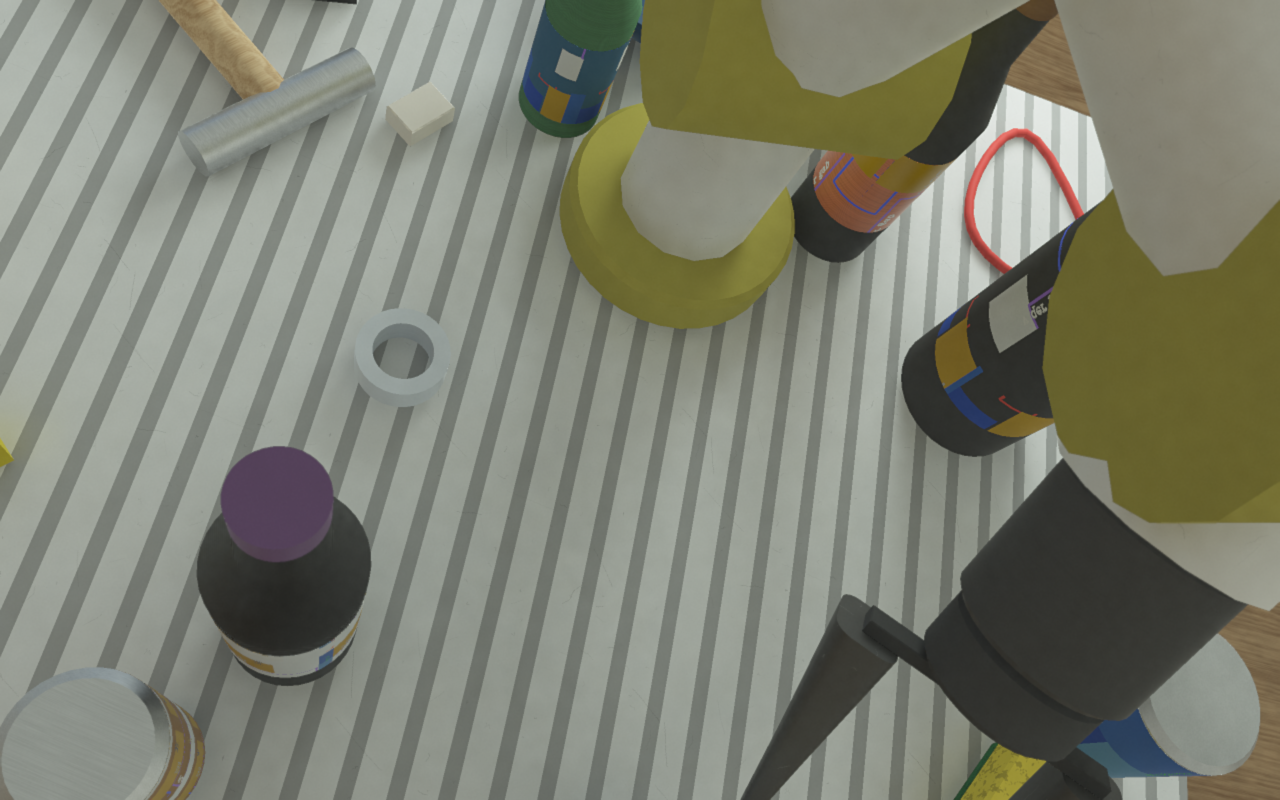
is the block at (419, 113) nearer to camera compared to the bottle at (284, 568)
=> no
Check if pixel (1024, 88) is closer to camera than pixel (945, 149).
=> no
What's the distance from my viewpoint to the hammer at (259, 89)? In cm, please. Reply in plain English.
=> Roughly 56.0 centimeters.
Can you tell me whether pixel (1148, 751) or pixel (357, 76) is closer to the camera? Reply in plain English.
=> Pixel (1148, 751).
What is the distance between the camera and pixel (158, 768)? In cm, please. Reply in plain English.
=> I'd say 34.0 centimeters.
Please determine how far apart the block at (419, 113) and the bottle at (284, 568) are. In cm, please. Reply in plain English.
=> It's about 36.4 centimeters.
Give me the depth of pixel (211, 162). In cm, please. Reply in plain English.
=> Depth: 54.3 centimeters.
